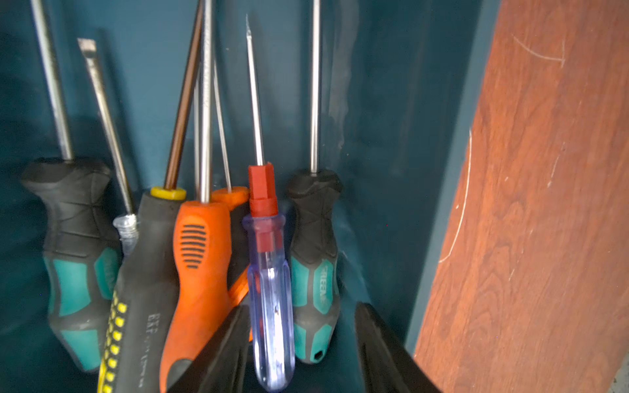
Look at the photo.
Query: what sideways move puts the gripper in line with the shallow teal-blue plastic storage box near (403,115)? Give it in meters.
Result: I'd say 0.037 meters to the right.
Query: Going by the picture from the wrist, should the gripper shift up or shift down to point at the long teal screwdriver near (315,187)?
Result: Move the hand up.
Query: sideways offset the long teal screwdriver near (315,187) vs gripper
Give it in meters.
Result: 0.003 meters to the right to line up with the long teal screwdriver near (315,187).
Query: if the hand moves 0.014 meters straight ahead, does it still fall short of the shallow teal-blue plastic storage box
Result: yep
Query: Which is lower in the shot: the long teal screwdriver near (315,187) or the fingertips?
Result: The fingertips are lower in the shot.
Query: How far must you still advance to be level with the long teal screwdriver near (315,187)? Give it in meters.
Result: Roughly 0.031 meters.
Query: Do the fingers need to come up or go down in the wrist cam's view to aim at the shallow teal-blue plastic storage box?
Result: Up, as the camera sees it.
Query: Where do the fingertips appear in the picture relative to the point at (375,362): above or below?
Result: The fingertips appear above the point at (375,362) in the picture.
